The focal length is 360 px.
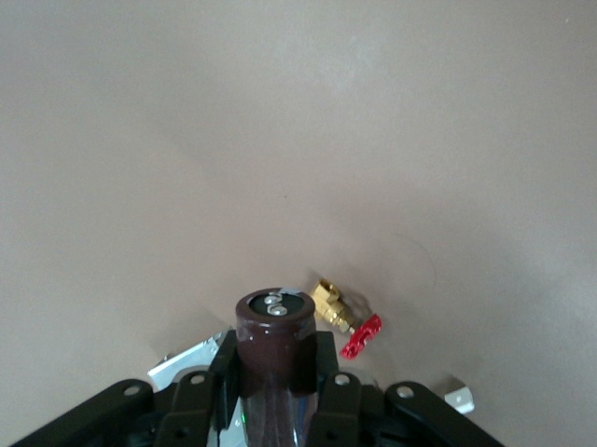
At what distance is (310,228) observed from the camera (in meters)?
0.36

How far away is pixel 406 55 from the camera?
0.31 m

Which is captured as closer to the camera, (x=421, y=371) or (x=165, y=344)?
(x=421, y=371)

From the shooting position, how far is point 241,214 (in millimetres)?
373

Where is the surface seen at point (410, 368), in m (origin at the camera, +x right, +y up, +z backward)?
(0.110, -0.141, -0.360)

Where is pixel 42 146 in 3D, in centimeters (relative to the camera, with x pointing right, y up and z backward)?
(-30.1, 9.4, -41.6)

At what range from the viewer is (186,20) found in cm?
34.9

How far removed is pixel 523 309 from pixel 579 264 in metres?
0.06

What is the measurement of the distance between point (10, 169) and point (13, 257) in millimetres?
112

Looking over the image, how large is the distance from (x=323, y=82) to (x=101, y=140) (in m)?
0.25

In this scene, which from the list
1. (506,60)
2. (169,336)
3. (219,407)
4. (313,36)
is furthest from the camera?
(169,336)

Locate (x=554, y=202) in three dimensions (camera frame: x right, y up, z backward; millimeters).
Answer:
(214, 21, -303)

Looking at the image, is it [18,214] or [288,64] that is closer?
[288,64]

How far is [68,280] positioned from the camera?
1.458 ft

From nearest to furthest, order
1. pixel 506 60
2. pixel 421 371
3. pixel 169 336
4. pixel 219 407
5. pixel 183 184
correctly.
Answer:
pixel 219 407 < pixel 506 60 < pixel 421 371 < pixel 183 184 < pixel 169 336

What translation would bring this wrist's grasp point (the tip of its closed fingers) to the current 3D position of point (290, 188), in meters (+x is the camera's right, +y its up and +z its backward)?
(0.000, 0.100, -0.191)

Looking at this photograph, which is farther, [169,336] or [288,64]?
[169,336]

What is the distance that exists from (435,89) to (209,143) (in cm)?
21.9

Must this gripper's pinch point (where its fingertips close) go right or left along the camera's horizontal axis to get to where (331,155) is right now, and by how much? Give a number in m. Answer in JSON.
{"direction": "right", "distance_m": 0.039}

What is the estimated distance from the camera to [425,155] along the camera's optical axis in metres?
0.32

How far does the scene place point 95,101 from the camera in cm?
38.9

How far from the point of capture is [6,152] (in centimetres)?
42.9

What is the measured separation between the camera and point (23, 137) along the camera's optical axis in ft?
1.38

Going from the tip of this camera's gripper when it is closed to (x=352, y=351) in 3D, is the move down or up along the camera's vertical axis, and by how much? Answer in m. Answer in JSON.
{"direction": "down", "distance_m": 0.051}

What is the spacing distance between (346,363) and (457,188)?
208 millimetres

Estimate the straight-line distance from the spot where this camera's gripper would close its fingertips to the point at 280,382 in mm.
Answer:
33

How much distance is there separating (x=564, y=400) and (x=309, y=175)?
0.32m
